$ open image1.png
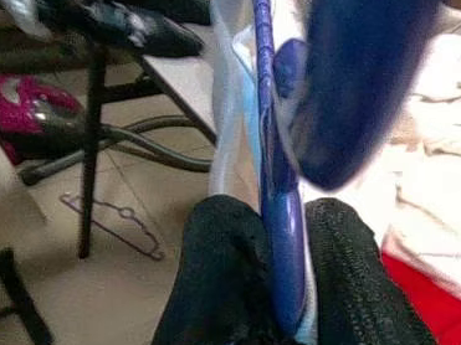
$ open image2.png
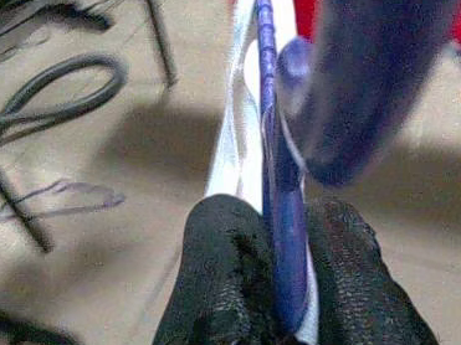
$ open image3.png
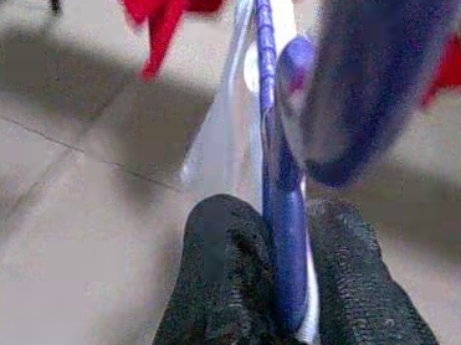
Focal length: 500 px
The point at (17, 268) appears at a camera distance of thirty-four inches.
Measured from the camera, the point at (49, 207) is thirty-eight inches away.
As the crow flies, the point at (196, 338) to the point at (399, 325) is one inch.
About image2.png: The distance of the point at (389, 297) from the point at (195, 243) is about one inch.
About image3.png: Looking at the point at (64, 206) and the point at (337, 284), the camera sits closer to the point at (337, 284).
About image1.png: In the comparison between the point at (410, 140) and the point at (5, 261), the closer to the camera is the point at (410, 140).
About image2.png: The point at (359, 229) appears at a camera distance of three inches.
